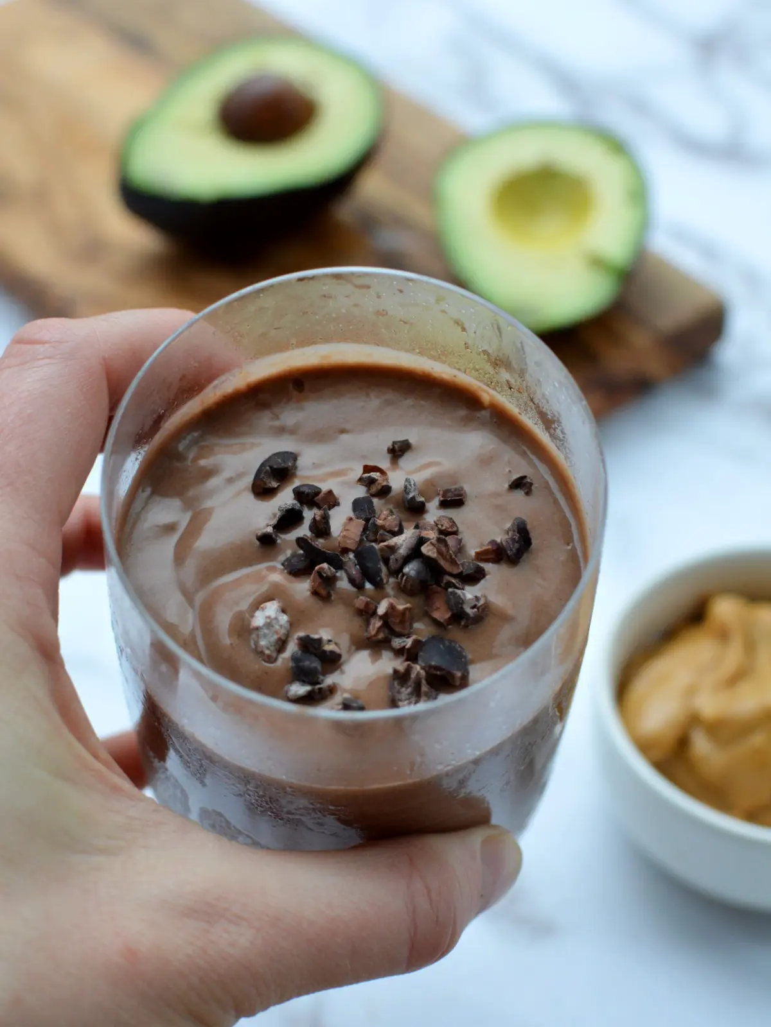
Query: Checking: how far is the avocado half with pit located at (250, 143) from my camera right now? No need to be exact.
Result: The camera is 52 cm from the avocado half with pit located at (250, 143).
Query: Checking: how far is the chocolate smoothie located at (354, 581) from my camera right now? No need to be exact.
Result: The camera is 32 cm from the chocolate smoothie located at (354, 581).
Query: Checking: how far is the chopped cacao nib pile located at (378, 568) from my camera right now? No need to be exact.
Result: The camera is 32 cm from the chopped cacao nib pile located at (378, 568).
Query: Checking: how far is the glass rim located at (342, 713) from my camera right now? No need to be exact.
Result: The camera is 29 cm from the glass rim located at (342, 713).
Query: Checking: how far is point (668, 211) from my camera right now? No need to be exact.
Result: The camera is 55 cm from point (668, 211).
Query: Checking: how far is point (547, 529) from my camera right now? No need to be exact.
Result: The camera is 34 cm from point (547, 529).
